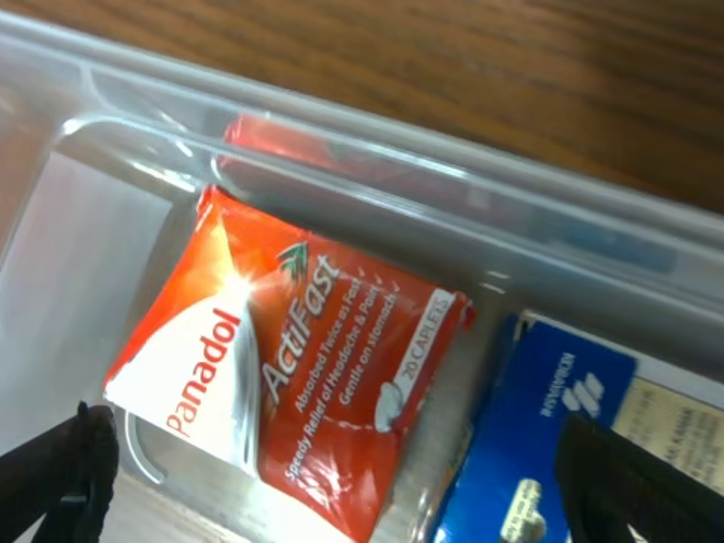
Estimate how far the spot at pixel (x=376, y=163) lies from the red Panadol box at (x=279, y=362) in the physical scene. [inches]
3.1 inches
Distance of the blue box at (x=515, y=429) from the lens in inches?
5.1 inches
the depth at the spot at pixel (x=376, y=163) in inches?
6.8 inches
